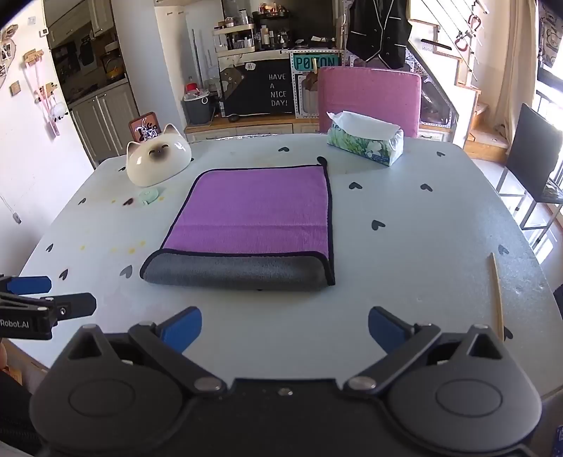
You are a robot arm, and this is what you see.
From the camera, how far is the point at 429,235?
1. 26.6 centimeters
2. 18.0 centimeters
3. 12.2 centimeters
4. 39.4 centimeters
4. 39.4 centimeters
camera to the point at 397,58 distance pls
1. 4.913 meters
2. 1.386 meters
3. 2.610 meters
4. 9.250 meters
2. 1.386 meters
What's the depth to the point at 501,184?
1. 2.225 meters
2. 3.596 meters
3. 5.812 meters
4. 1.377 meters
4. 1.377 meters
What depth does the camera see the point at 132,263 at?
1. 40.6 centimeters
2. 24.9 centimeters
1. 40.6 centimeters
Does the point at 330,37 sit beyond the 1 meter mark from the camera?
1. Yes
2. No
1. Yes
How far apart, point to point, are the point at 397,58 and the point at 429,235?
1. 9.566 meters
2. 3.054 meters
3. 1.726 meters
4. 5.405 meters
3. 1.726 meters
